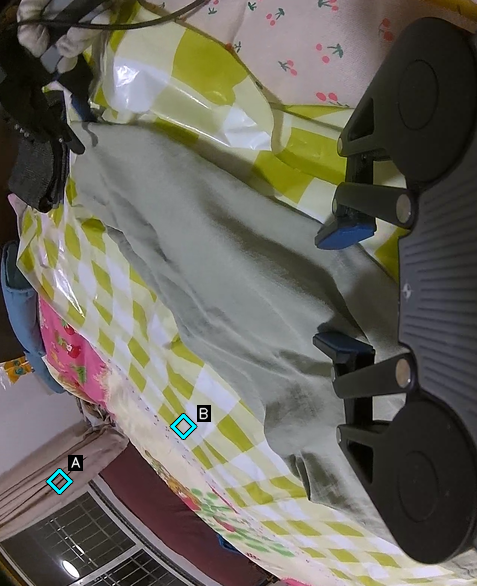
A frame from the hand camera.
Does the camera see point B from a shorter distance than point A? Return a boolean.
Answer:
True
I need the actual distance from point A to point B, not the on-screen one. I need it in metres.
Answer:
Straight-line distance, point A to point B: 1.885m.
